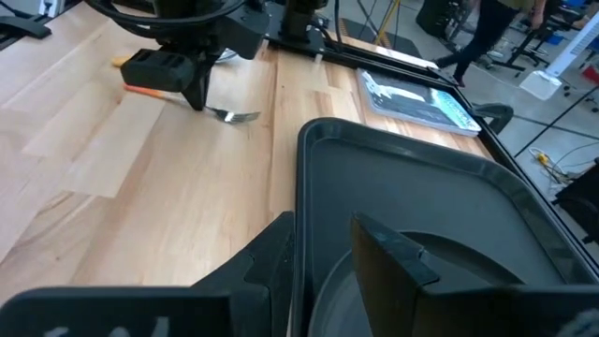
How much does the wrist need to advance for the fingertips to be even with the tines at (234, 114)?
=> The tines at (234, 114): 303 mm.
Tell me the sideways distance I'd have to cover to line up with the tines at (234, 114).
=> Approximately 94 mm left.
